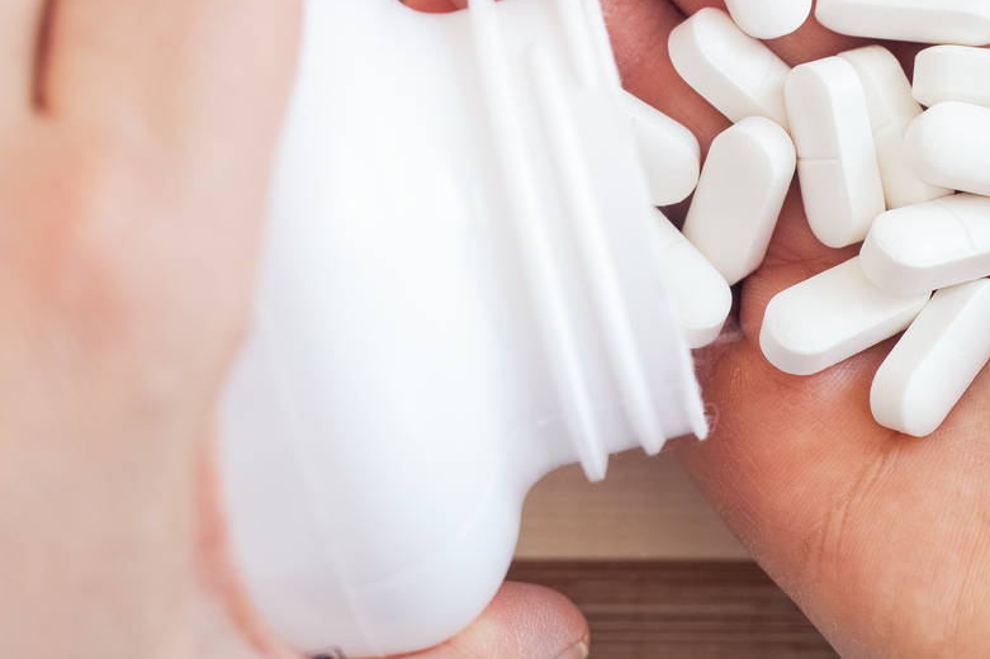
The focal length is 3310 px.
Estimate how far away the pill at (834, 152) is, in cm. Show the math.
Edge pixels: (817, 60), (851, 244)
True span ≈ 2.0 cm
Apparent span = √((851 − 817)² + (244 − 60)²) = 187 px
Depth = focal length × true span ÷ apparent span = 3310 × 2.0 ÷ 187 = 35.4 cm
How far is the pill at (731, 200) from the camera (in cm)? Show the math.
Edge pixels: (767, 118), (713, 267)
True span ≈ 1.7 cm
Apparent span = √((767 − 713)² + (267 − 118)²) = 158 px
Depth = focal length × true span ÷ apparent span = 3310 × 1.7 ÷ 158 = 35.6 cm
